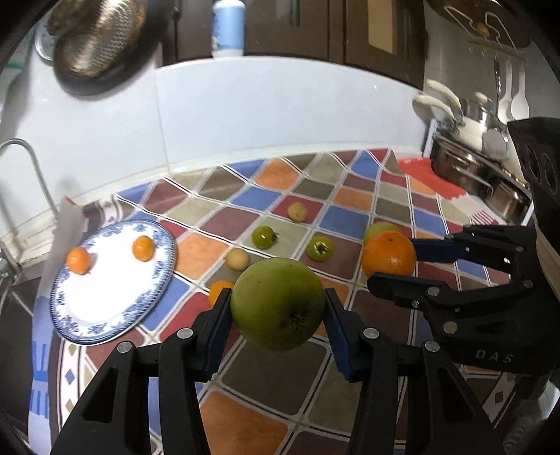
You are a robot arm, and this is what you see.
If this picture were rotated 180 degrees, would the orange at (389, 253) end up to the right or left of the green fruit at (277, 302)?
[1] right [2] left
-> 2
If you cut the photo vertically between the orange at (389, 253) and the green fruit at (277, 302), would the green fruit at (277, 302) be on the right-hand piece?
[1] yes [2] no
-> 2
